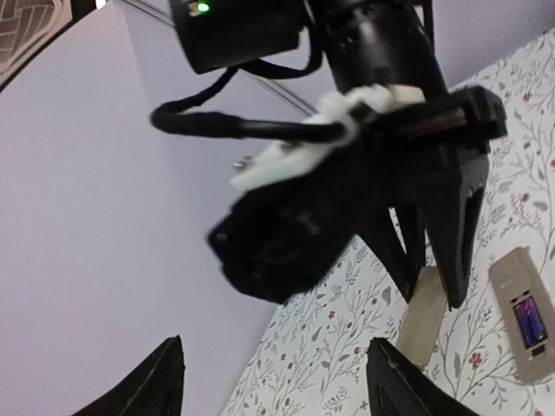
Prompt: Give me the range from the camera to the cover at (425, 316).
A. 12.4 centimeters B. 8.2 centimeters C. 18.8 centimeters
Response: A. 12.4 centimeters

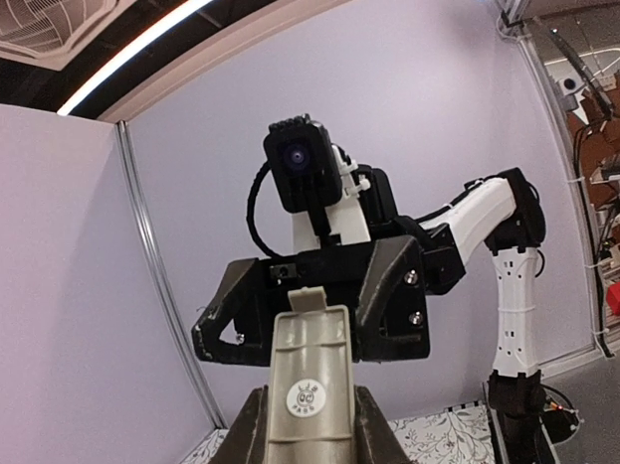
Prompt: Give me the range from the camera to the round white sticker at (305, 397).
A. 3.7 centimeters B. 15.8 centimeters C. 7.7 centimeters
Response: C. 7.7 centimeters

